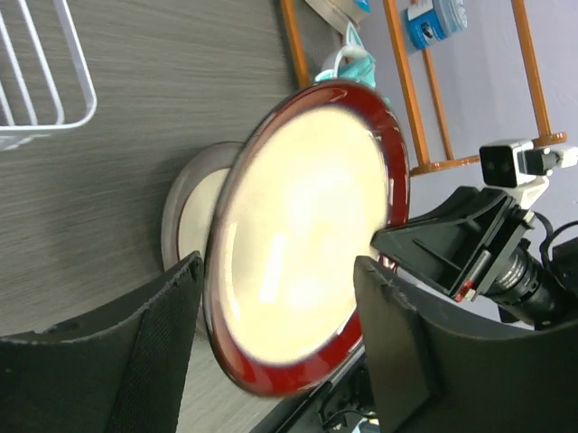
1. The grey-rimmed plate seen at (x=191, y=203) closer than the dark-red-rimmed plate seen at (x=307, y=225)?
no
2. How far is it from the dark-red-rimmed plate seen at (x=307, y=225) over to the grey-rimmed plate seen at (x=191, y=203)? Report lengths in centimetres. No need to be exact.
15
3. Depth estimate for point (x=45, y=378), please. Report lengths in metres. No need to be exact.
0.05
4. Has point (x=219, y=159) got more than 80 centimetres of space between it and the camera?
no
